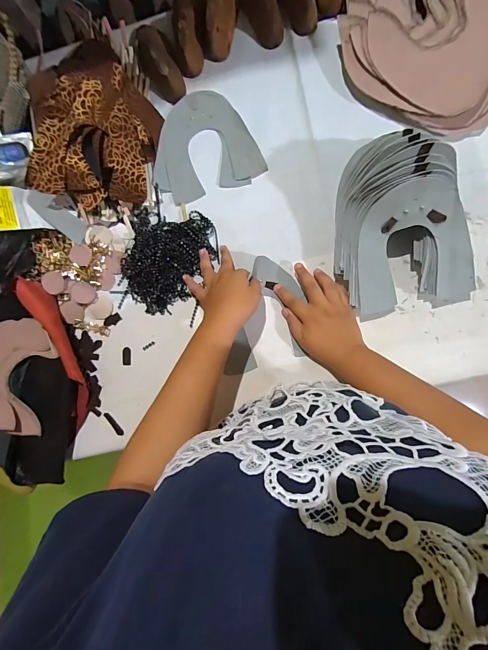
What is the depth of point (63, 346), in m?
0.448
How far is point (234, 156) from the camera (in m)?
0.494
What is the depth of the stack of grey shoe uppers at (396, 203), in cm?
40.0
